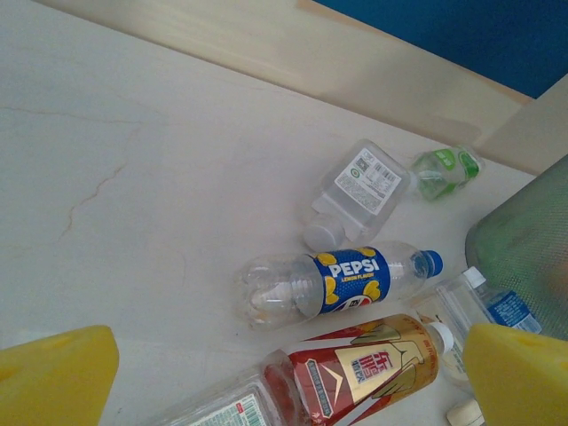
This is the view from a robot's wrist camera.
> What distance separates the Pepsi bottle at (345, 280) from the camera? A rough figure will do. Don't use digits.
Thirty-one centimetres.
> Assess if the spot at pixel (250, 80) is at a larger distance from the camera than the spot at pixel (55, 74). (yes/no)
Yes.
> What's the z-distance of the small green bottle at (444, 169) from the camera? A rough figure will do. Don't use digits.
Forty-eight centimetres.
> What's the depth to the red-and-gold bottle at (355, 374)? A rough figure will do. Don't use digits.
Twenty-six centimetres.
> need distance the Pepsi bottle at (345, 280) to the small green bottle at (444, 169)
A rough figure will do. Don't use digits.
Twenty-seven centimetres.
> For this photo, is the spot at pixel (292, 241) or the spot at pixel (496, 124) closer to the camera?
The spot at pixel (292, 241).
